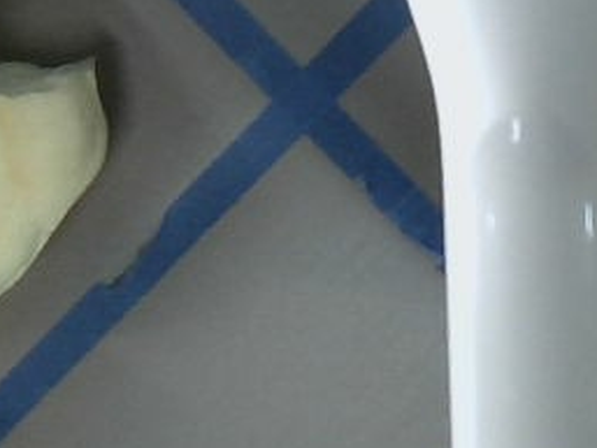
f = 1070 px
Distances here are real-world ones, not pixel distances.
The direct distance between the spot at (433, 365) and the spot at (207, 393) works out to 2 inches.
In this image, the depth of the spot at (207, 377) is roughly 10 inches.
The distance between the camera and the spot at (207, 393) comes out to 10 inches.
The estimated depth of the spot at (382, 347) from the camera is 10 inches.
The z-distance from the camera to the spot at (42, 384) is 10 inches.
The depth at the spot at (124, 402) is 10 inches.
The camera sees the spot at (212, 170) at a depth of 10 inches.
